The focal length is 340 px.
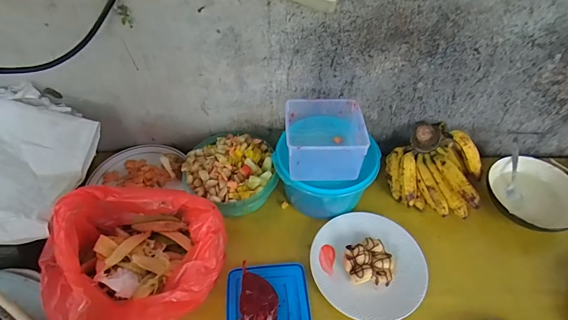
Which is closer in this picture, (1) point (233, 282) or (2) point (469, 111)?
(1) point (233, 282)

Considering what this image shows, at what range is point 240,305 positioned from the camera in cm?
57.0

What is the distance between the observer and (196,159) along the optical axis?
68.2 cm

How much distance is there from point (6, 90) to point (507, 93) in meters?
1.002

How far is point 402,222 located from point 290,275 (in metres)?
0.274

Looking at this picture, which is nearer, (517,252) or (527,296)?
(527,296)

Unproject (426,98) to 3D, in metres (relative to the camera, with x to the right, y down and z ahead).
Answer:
(0.297, -0.128, 0.713)

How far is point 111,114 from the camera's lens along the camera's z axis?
0.741 metres

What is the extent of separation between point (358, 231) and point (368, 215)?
0.041 m

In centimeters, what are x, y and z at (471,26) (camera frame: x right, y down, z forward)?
(32.4, -23.2, 59.3)

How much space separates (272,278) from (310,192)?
0.174 m

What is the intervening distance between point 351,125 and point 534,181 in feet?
1.372

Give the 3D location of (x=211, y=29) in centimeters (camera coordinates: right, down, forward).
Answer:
(-12.3, -22.0, 57.9)

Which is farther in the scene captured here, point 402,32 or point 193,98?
point 193,98

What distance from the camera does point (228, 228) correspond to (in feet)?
2.198

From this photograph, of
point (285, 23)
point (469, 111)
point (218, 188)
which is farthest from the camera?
point (469, 111)

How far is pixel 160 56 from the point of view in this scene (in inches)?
24.49

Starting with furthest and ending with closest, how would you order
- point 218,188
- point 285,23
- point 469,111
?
1. point 469,111
2. point 218,188
3. point 285,23

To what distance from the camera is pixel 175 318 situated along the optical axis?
0.495 meters

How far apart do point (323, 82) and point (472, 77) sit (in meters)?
0.293

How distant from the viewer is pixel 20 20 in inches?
22.15

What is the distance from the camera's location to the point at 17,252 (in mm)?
567

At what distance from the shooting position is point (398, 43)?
24.05 inches
